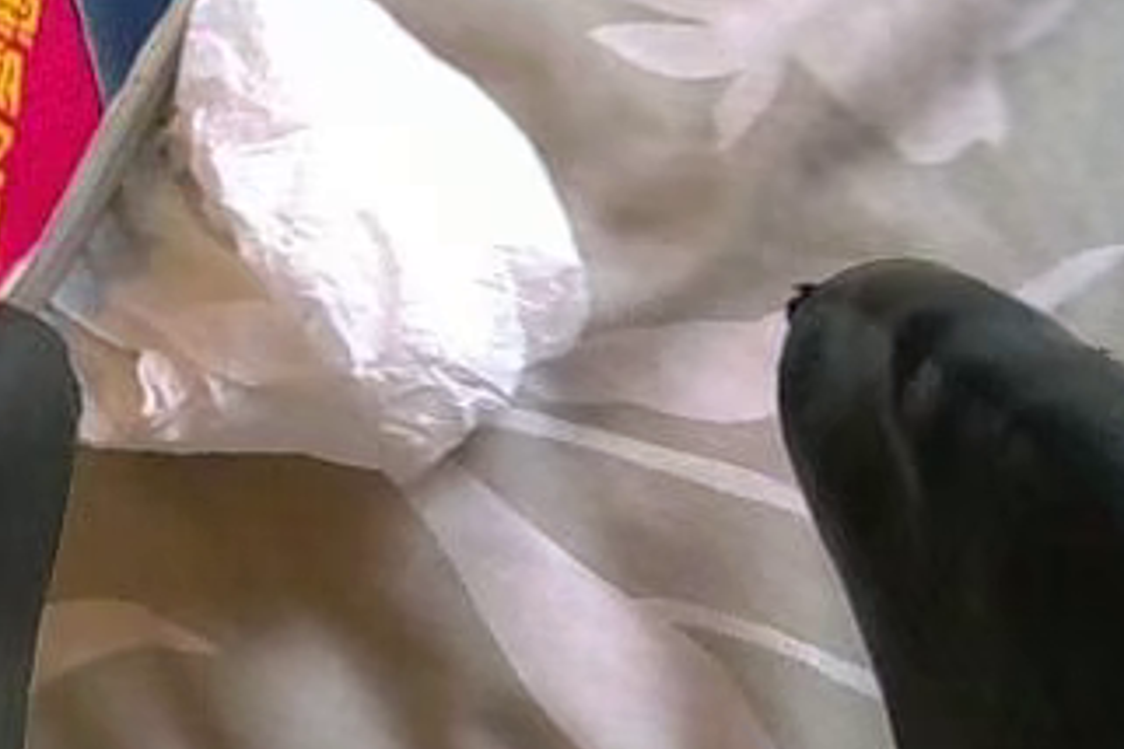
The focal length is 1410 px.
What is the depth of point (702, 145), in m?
0.141
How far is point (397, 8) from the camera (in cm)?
14.1
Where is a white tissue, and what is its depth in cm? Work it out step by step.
Pixel: (330, 274)
Opposite edges: (141, 162), (553, 355)
Size in the image = sqrt((553 - 141)**2 + (355 - 162)**2) = 455 px
Real size ~ 4.6 cm
Depth = focal length * real size / size in the image = 1410 * 4.6 / 455 = 14.3 cm
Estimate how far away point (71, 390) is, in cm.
10.3
